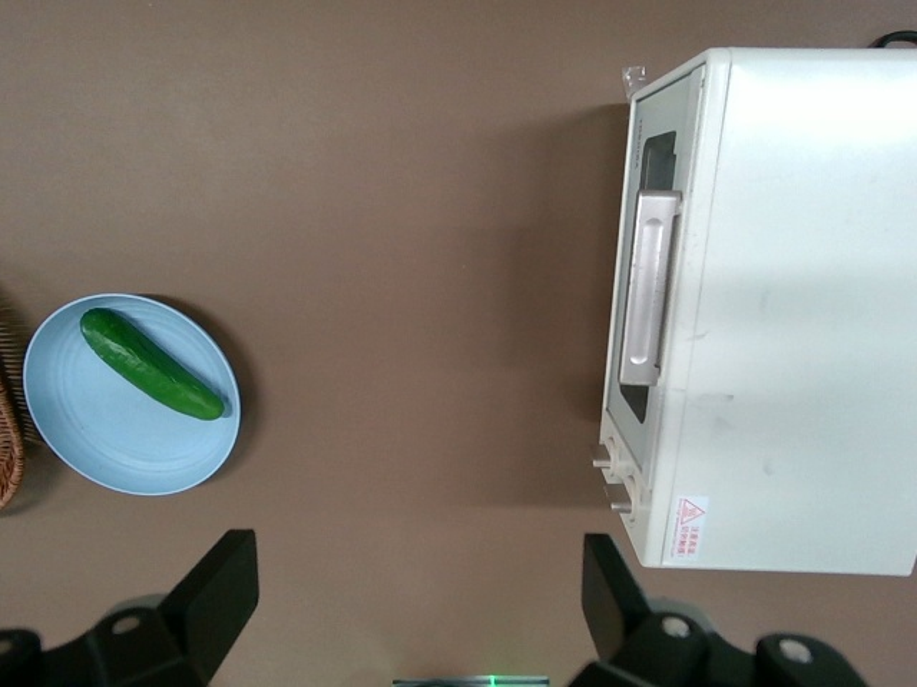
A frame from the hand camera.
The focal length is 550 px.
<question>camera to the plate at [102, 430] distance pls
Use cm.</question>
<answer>60.1 centimeters</answer>
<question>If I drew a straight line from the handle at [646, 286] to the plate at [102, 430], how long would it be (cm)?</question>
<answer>58.5 centimeters</answer>
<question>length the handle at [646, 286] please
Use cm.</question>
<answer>13.3 centimeters</answer>
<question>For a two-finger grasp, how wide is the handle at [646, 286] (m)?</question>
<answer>0.024 meters</answer>
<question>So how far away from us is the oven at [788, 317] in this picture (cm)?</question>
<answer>35.7 centimeters</answer>
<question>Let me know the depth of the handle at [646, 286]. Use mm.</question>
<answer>369 millimeters</answer>
